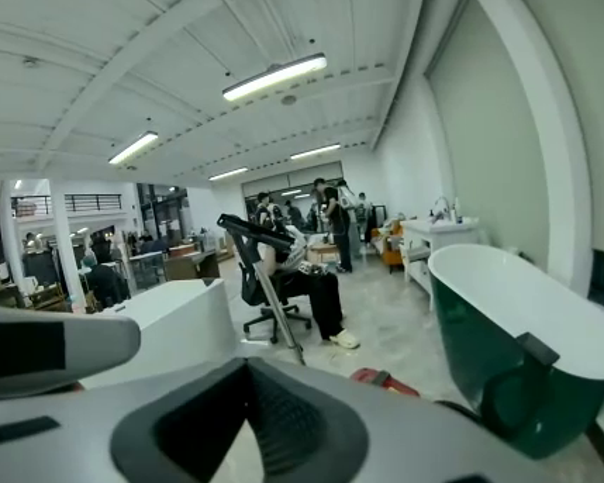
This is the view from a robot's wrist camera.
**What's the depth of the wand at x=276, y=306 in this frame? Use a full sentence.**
In this image, the depth of the wand at x=276, y=306 is roughly 70 centimeters.

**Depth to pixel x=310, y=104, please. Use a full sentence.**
The depth of pixel x=310, y=104 is 342 centimeters.

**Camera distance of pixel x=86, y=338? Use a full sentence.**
The range from the camera to pixel x=86, y=338 is 5 centimeters.

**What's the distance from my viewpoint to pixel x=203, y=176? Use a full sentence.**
In camera coordinates, pixel x=203, y=176 has a depth of 468 centimeters.

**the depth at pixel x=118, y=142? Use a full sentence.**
The z-distance from the camera to pixel x=118, y=142 is 262 centimeters.

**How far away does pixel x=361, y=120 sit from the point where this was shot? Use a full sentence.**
Pixel x=361, y=120 has a depth from the camera of 447 centimeters.

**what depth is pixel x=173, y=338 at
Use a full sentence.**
Along the camera's viewing axis, pixel x=173, y=338 is 110 centimeters out.

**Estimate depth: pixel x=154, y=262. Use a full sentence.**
The estimated depth of pixel x=154, y=262 from the camera is 414 centimeters.

